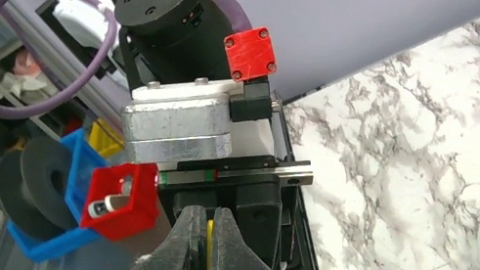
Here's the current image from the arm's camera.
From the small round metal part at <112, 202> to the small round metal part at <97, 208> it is 3.3 cm.
